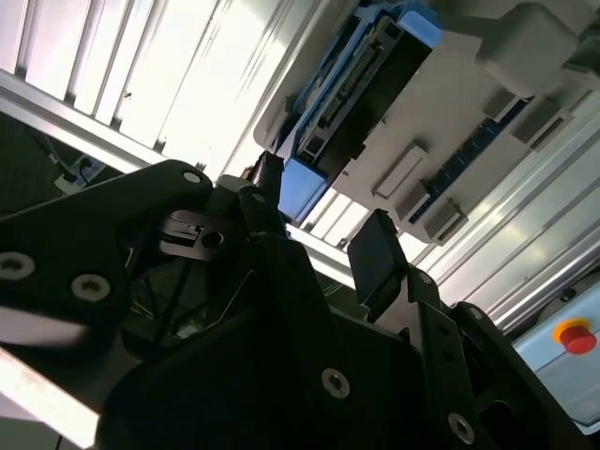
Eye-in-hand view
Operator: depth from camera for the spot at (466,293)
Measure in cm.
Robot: 41.7 cm or so.
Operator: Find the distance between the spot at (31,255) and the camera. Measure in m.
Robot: I'd estimate 0.064 m.
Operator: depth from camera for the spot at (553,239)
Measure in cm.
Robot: Somewhere near 37.6 cm.
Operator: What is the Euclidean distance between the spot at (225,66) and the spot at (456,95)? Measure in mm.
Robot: I'd say 186 mm.
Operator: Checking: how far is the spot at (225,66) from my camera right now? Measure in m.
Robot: Looks like 0.296 m.
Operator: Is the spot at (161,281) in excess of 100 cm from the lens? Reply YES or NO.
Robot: YES
